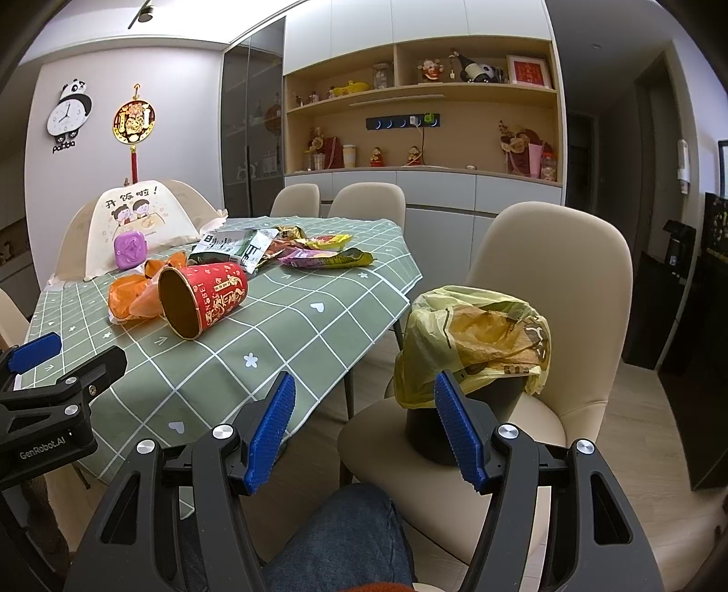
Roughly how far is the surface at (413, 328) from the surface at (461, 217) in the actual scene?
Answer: 107.6 centimeters.
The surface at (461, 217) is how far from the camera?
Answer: 125.3 centimeters.
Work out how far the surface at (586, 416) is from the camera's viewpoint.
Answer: 42.1 centimeters.
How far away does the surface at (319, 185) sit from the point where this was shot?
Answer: 160.6 centimeters.
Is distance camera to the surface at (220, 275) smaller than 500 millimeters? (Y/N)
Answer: Y.
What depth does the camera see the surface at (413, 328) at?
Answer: 36.5 centimeters.
